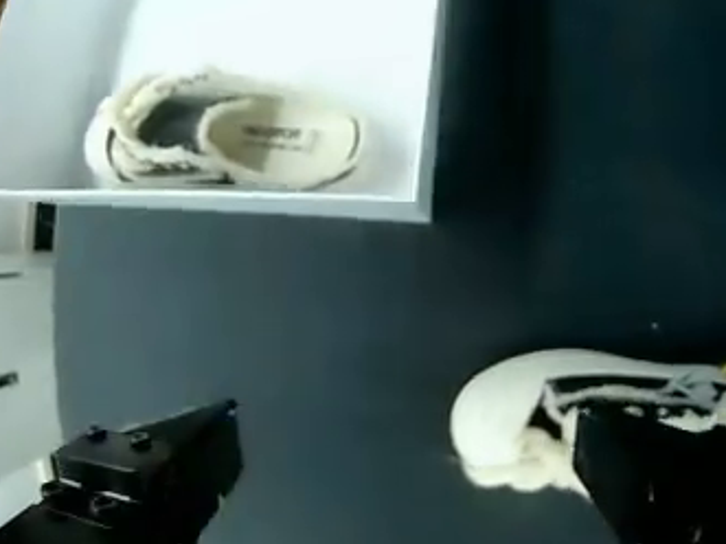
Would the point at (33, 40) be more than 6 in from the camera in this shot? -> Yes
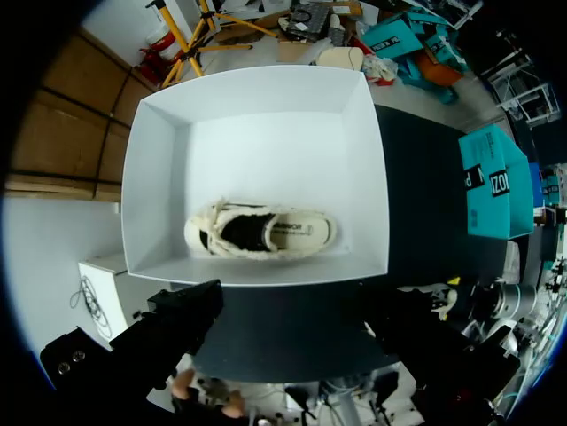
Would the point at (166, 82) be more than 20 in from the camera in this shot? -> Yes
